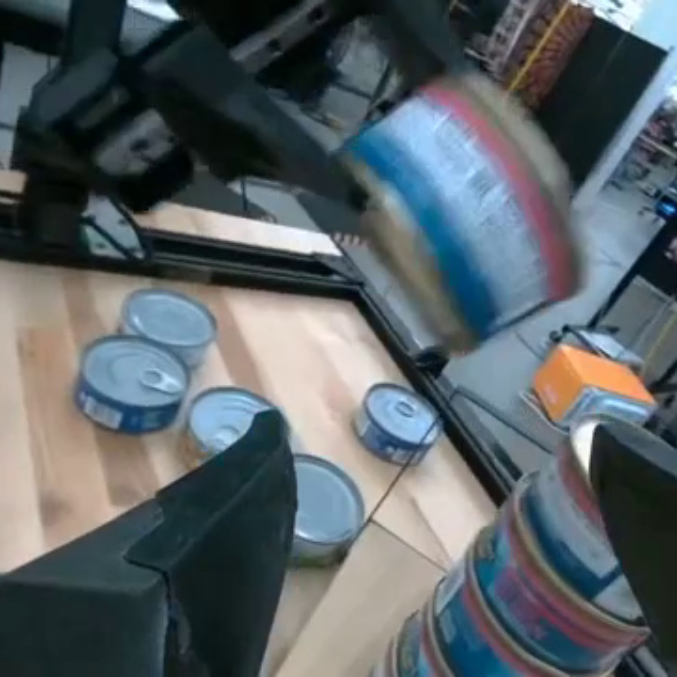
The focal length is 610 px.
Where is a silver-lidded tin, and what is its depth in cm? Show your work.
Pixel: (328, 523)
Opposite edges: (326, 564), (331, 463)
Span in the image = √((331 − 326)² + (564 − 463)²) = 101 px
Physical span ≈ 8.2 cm
Depth = focal length × physical span ÷ span in the image = 610 × 8.2 ÷ 101 = 49.5 cm
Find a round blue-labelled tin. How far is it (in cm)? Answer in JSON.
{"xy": [553, 621], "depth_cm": 26.2}
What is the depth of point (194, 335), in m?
0.559
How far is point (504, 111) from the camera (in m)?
0.175
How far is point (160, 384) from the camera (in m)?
0.491
